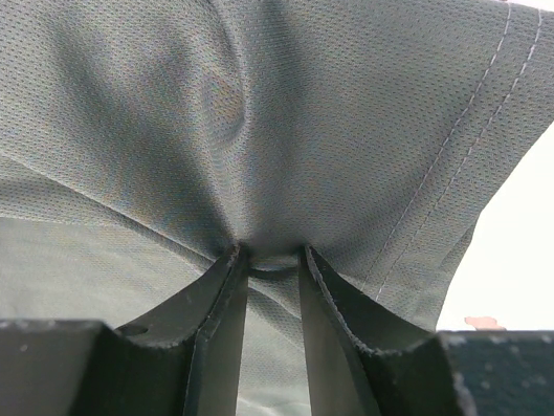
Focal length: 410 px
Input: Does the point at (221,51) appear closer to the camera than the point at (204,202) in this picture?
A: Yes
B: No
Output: A: Yes
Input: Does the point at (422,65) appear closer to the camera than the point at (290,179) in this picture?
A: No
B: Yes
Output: B: Yes
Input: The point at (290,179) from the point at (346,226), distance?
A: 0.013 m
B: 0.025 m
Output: B: 0.025 m
